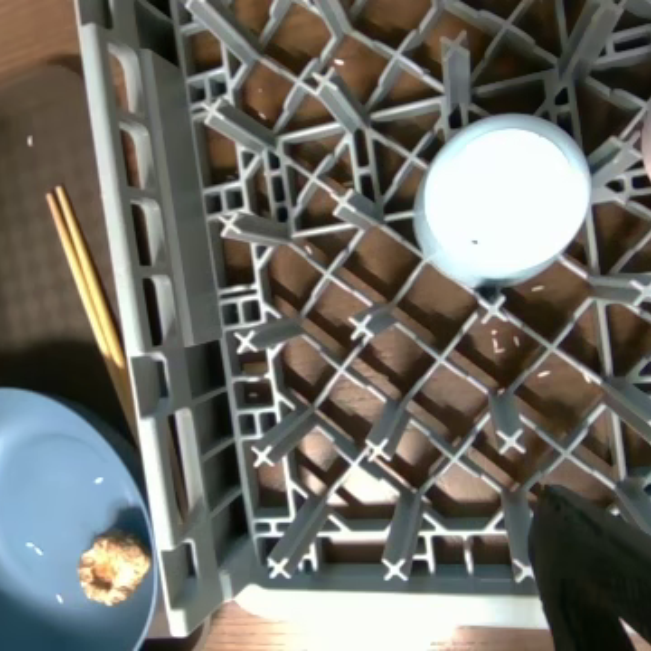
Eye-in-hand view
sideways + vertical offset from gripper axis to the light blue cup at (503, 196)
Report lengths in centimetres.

right: 8.7 cm, up: 2.5 cm

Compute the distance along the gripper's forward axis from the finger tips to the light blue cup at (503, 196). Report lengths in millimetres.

around 139 mm

